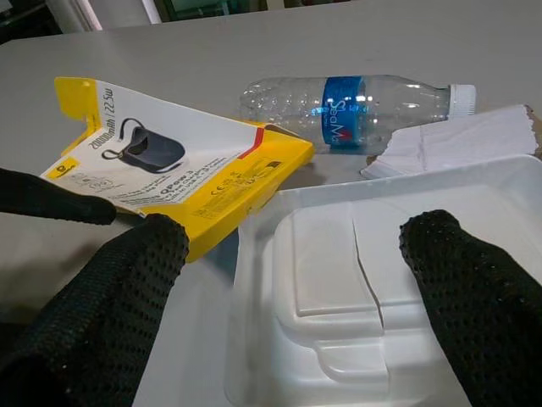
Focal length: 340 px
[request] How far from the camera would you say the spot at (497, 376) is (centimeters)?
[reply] 6.5
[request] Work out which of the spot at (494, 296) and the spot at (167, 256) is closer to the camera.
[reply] spot at (494, 296)
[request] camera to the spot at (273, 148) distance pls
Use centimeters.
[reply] 19.6
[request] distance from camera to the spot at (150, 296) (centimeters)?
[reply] 7.7
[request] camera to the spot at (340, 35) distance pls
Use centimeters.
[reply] 36.1
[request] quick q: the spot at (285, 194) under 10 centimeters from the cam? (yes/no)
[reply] No
